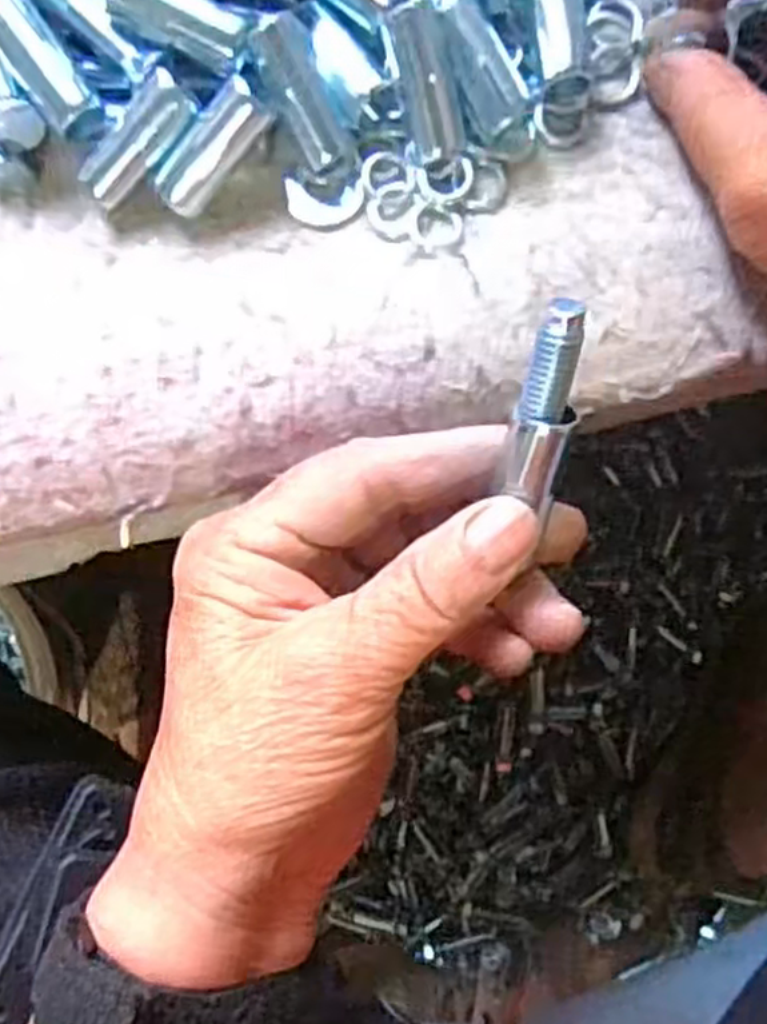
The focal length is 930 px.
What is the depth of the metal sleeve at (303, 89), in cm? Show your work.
Opposite edges: (266, 16), (340, 187)
True size ≈ 4.5 cm
Apparent size = sqrt((340 - 266)^2 + (187 - 16)^2) = 186 px
Distance from the camera = focal length * true size / apparent size = 930 * 4.5 / 186 = 22.5 cm
